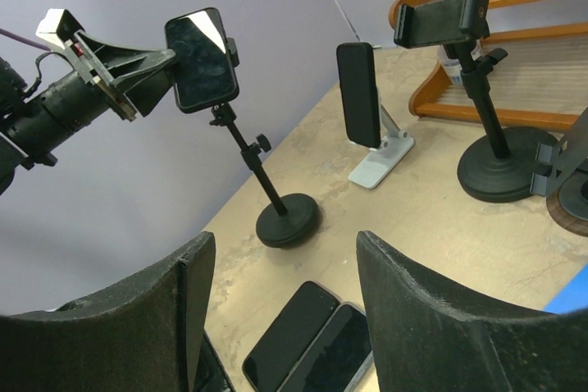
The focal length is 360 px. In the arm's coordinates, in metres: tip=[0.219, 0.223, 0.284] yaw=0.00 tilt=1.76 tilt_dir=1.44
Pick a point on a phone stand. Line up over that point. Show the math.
Phone stand: pixel (289, 220)
Spot straight below the gripper: below the image
Error right in the image ≈ -0.170 m
Error up in the image ≈ 0.338 m
Image right, in the arm's axes = (cos(yaw), sin(yaw)) = (cos(0.00), sin(0.00)) = (1.000, 0.000)
Image up, in the arm's axes = (-sin(yaw), cos(yaw)) = (0.000, 1.000)
Move = error right * image right + error up * image up = -0.170 * (1.000, 0.000) + 0.338 * (0.000, 1.000) = (-0.170, 0.338) m
Target = tip + move = (0.219, 0.223) + (-0.170, 0.338) = (0.049, 0.561) m
Length of the move = sqrt((-0.170)^2 + 0.338^2) = 0.378 m
Lined up to begin with (within 0.02 m)? 0.378 >= 0.02, so no
